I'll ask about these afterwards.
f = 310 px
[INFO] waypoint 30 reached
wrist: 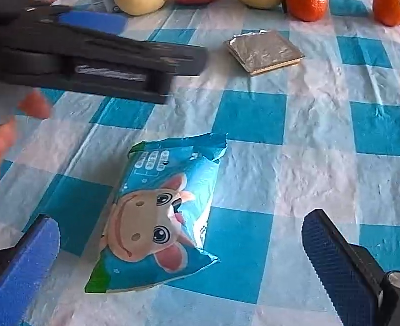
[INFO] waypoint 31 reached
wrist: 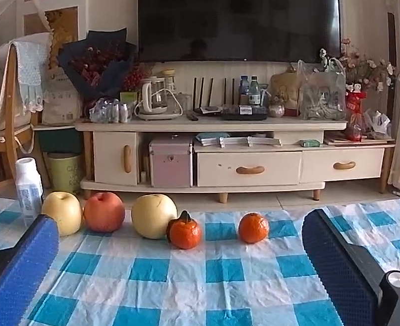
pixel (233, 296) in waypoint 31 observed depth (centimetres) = 38.5
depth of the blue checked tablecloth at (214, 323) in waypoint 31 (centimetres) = 33.8
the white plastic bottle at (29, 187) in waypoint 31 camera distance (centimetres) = 49.4
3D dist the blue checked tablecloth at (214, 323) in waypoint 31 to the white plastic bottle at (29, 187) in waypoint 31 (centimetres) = 39.3
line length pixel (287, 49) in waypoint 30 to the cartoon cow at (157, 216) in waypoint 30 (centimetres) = 21.5
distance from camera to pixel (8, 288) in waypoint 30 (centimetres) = 6.9
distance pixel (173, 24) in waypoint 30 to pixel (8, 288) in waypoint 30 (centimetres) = 36.1
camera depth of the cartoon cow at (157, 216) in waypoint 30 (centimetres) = 15.2
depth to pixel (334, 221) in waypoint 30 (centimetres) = 17.5
